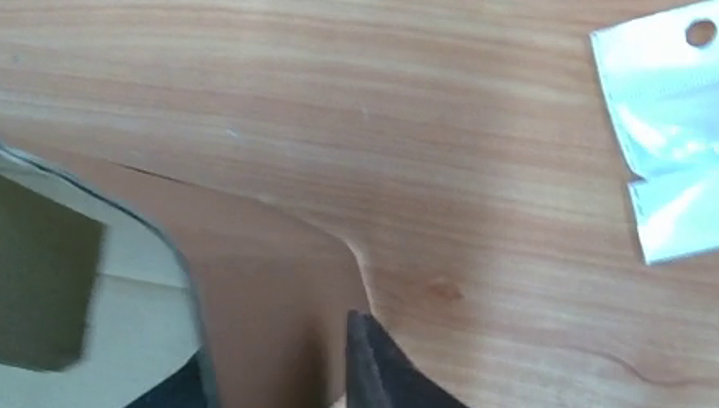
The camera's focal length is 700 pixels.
Query: 0.1 m — is pixel x=135, y=28 closer than that to the camera? Answer yes or no.
Result: No
Query: What's the depth to pixel x=406, y=20 (meters)?
Result: About 0.215 m
Query: Pixel x=48, y=59 vs pixel x=498, y=394, which is nearer the lens?
Result: Pixel x=498, y=394
Query: What's the camera depth reading for pixel x=429, y=230 (meters)?
Result: About 0.207 m
Query: How much distance separates the camera from pixel x=495, y=207 (meters)?
Result: About 0.205 m
